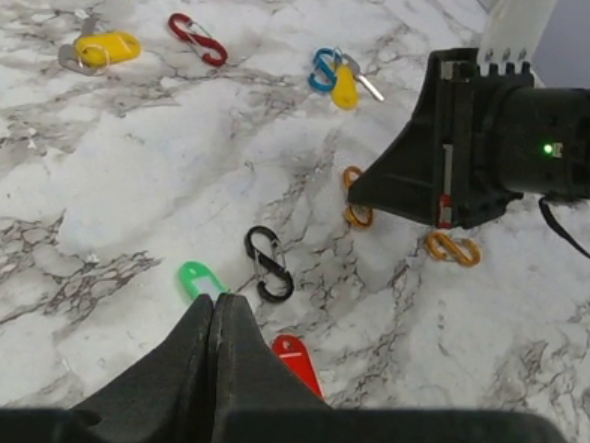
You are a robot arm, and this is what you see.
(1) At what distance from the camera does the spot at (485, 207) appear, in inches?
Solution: about 13.8 inches
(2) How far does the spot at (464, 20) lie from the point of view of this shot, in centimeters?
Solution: about 68.2 centimeters
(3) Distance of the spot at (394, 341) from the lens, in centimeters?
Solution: about 38.1 centimeters
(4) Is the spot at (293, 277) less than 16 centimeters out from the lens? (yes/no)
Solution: no
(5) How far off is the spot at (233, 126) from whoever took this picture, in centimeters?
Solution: about 40.6 centimeters
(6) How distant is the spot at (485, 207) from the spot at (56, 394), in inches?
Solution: about 10.0 inches
